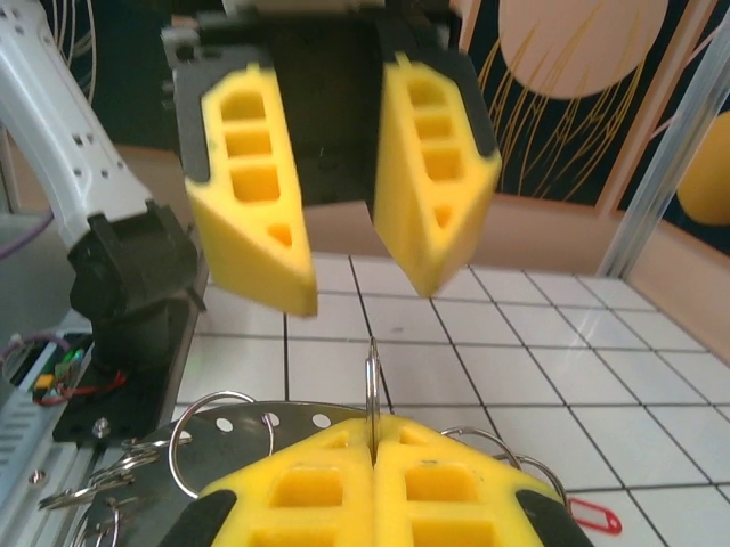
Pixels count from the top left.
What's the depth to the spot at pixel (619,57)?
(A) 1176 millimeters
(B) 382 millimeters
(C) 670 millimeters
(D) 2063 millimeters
(C) 670 millimeters
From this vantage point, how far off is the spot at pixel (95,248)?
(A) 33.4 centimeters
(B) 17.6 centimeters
(A) 33.4 centimeters
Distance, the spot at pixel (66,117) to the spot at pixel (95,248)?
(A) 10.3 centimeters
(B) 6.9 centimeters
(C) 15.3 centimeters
(A) 10.3 centimeters
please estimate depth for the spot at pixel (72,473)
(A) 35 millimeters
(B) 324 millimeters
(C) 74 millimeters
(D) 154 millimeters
(B) 324 millimeters
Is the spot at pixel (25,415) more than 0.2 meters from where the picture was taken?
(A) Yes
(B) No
(A) Yes
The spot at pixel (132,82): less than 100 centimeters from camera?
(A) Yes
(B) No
(A) Yes
